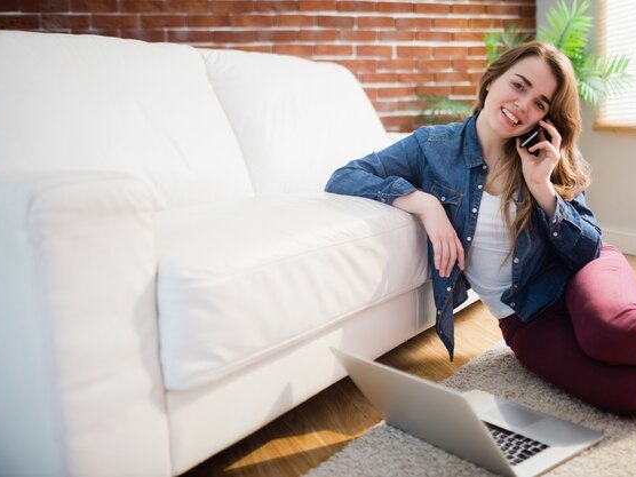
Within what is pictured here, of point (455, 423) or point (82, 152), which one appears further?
point (82, 152)

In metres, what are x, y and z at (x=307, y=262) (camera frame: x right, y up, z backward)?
(-0.02, -0.05, -1.29)

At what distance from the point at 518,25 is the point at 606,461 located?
291 centimetres

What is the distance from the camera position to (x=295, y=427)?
1468 millimetres

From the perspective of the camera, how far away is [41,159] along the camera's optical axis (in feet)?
4.86

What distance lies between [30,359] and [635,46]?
3016mm

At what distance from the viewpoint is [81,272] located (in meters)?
0.96

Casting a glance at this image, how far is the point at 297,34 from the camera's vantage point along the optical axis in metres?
2.98

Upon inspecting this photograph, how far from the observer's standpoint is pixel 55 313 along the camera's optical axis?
94cm

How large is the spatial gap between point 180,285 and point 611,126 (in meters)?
2.77

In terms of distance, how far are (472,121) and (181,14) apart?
1.53m

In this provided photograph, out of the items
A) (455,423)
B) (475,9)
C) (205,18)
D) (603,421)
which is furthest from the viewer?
(475,9)

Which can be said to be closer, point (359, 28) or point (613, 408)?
point (613, 408)

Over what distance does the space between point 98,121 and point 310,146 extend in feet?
2.44

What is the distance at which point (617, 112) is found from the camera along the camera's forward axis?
314cm

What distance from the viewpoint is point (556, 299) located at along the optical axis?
5.18 ft

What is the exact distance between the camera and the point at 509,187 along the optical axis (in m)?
1.59

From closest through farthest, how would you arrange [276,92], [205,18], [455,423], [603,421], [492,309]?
[455,423] → [603,421] → [492,309] → [276,92] → [205,18]

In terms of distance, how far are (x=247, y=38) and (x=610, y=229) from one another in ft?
6.71

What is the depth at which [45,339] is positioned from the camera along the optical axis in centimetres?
95

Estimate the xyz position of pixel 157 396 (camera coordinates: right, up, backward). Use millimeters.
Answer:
(-269, -264, -1069)

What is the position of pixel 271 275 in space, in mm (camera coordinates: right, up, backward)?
(-87, -69, -1202)
